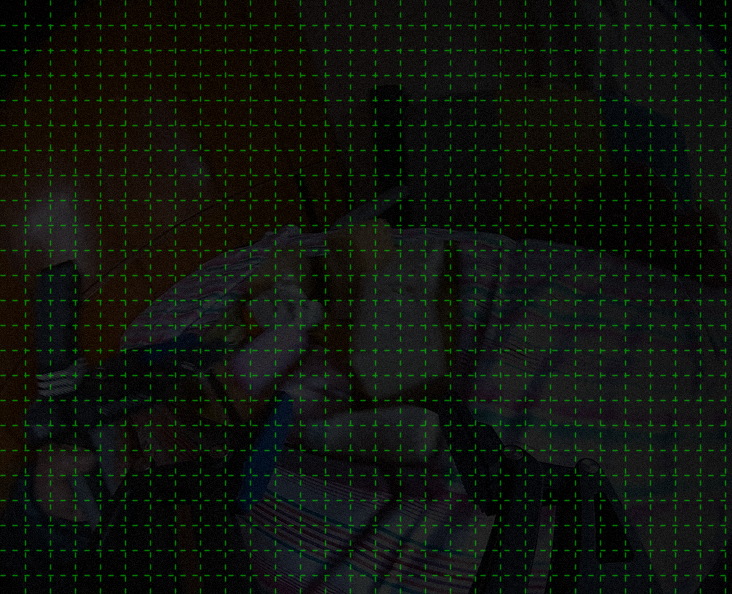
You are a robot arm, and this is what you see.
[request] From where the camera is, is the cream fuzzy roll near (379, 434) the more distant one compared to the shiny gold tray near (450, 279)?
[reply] No.
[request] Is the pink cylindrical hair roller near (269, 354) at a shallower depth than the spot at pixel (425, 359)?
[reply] No.
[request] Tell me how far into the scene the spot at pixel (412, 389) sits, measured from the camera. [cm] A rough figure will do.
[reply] Approx. 18 centimeters.
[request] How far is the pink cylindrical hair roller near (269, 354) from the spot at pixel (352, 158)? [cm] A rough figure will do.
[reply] Approx. 144 centimeters.
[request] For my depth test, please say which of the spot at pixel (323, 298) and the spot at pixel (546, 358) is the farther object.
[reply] The spot at pixel (323, 298).
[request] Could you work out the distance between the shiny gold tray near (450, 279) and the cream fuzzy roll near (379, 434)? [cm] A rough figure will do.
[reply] Approx. 22 centimeters.
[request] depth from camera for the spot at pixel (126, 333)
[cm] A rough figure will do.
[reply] Approx. 55 centimeters.
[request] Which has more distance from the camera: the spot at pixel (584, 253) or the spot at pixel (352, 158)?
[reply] The spot at pixel (352, 158).
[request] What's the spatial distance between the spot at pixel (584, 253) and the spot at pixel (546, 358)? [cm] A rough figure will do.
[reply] Approx. 25 centimeters.
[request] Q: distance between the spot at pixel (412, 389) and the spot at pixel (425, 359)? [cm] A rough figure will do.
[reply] Approx. 3 centimeters.
